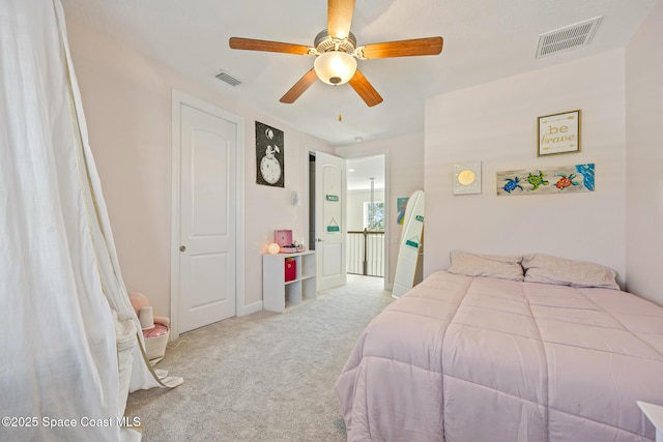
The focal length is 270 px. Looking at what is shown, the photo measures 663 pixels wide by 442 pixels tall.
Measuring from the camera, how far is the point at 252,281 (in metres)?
3.35

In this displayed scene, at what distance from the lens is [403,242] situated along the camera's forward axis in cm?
403

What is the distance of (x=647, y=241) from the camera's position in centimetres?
189

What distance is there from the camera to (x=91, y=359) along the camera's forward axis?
1.22 meters

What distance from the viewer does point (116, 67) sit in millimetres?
2143

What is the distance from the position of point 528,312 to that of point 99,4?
3.27m

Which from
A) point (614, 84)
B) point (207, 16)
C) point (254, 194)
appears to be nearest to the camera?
point (207, 16)

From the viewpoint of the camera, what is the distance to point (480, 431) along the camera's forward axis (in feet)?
3.34

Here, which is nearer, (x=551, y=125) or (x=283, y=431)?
(x=283, y=431)

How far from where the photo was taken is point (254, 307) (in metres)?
3.36

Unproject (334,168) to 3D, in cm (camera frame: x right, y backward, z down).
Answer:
(5, -467, -93)

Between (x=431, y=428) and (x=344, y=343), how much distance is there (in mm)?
1430

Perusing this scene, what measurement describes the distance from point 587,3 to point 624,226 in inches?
67.1

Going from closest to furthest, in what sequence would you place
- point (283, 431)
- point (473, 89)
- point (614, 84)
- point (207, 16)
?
point (283, 431) → point (207, 16) → point (614, 84) → point (473, 89)

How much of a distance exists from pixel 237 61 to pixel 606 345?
2997mm

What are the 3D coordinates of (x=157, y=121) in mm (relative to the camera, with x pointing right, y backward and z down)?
(-1580, -2428, -906)

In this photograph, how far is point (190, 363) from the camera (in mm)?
2090

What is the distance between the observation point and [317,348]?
7.81 feet

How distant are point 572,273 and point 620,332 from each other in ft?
3.93

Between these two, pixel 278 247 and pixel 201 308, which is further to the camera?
pixel 278 247

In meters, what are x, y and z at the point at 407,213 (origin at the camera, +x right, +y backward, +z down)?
(1.17, -4.10, -0.11)

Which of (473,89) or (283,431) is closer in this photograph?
(283,431)

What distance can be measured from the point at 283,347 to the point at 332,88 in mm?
2613
